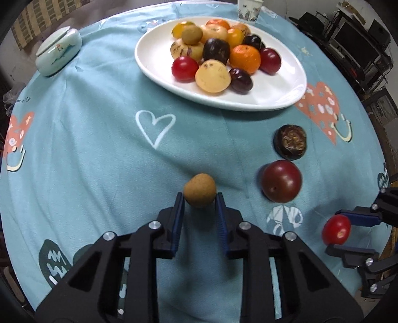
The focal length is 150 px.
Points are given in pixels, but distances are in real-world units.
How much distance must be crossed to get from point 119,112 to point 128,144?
0.044m

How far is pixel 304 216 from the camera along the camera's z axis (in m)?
0.130

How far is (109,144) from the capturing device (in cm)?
14.1

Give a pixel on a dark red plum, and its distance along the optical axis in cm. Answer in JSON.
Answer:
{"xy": [281, 180], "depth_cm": 11.1}

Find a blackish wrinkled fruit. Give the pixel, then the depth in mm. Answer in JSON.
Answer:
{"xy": [289, 142], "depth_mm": 137}

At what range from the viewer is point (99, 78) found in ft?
0.567

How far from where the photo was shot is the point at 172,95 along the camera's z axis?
0.544 feet

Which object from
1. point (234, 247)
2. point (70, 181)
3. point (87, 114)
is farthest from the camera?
point (87, 114)

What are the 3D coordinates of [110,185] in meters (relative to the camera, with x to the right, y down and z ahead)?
(-0.085, 0.027, 0.128)

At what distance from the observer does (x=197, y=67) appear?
0.499 feet

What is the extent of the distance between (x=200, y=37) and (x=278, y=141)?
15.2 centimetres

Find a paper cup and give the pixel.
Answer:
(249, 9)

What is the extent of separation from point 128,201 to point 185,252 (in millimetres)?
69

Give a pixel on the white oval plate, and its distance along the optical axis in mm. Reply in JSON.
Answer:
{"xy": [273, 94], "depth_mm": 173}

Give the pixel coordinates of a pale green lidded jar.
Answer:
(58, 51)

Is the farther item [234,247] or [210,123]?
[210,123]

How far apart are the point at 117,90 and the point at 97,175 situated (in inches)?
4.39

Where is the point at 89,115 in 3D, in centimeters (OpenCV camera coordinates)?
(-13.6, -5.2, 15.1)

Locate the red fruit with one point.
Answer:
(336, 228)

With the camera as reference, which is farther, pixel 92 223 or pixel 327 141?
pixel 327 141

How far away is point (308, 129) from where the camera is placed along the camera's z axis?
6.55 inches

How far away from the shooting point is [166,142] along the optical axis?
144mm

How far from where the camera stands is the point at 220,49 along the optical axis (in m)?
0.148
